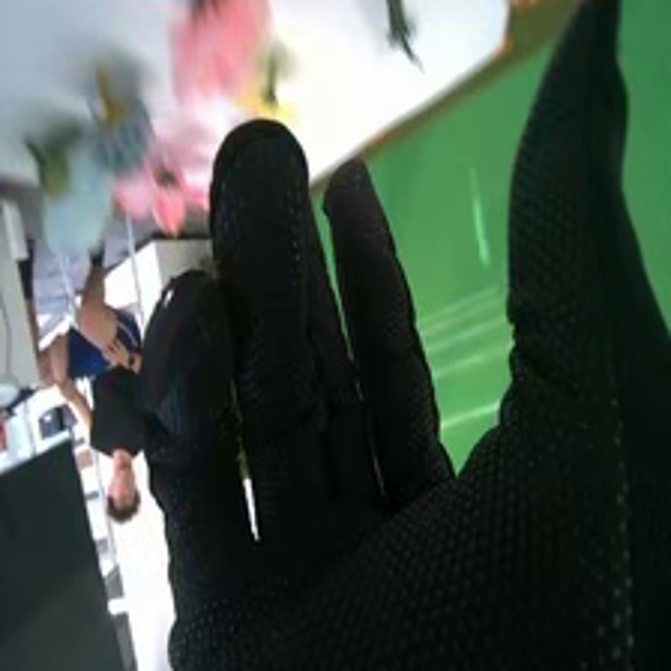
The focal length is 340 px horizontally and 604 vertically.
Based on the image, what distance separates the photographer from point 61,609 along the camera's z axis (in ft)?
2.081

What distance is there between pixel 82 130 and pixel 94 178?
26mm

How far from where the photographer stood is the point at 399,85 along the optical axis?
320 millimetres

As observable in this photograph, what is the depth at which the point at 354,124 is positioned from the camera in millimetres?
346

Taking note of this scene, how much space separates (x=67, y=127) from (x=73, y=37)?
5.2 cm

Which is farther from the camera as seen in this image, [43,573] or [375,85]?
[43,573]

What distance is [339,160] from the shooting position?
16.09 inches

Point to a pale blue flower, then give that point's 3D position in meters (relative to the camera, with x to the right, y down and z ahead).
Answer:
(124, 142), at (-0.110, -0.055, 0.173)

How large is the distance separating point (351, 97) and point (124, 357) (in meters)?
2.591

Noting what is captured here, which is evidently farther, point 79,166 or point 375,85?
point 375,85

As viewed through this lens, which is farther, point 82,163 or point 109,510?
point 109,510

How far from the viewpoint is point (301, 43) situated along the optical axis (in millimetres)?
217

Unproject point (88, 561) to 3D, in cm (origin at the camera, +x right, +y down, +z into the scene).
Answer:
(-50.7, 26.0, 67.9)

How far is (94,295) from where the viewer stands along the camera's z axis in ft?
6.829

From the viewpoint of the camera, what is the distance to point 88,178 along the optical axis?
182mm

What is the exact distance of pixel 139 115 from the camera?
0.176 meters

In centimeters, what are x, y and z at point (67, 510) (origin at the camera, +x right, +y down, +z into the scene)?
(-53.9, 19.9, 66.6)

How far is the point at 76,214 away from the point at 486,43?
0.338 meters
